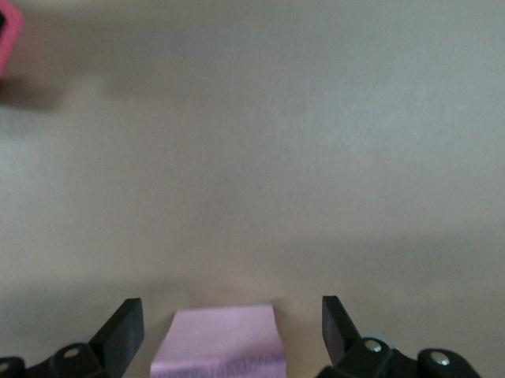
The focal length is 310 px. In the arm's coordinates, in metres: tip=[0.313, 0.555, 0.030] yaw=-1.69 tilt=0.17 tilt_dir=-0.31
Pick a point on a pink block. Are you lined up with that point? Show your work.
Pink block: at (222, 339)
Where the gripper would land: (235, 285)
Error right in the picture ≈ -0.007 m
Error up in the picture ≈ -0.018 m
Picture right, in the arm's axes = (cos(yaw), sin(yaw)) = (cos(-1.69), sin(-1.69)) = (-0.119, -0.993)
Picture up, in the arm's axes = (-sin(yaw), cos(yaw)) = (0.993, -0.119)
Move = error right × picture right + error up × picture up = -0.007 × (-0.119, -0.993) + (-0.018) × (0.993, -0.119) = (-0.017, 0.009) m
New position = tip + move = (0.313, 0.555) + (-0.017, 0.009) = (0.296, 0.564) m
Distance to move = √((-0.017)² + 0.009²) = 0.019 m
Lined up (within 0.02 m)? 0.019 < 0.02, so yes
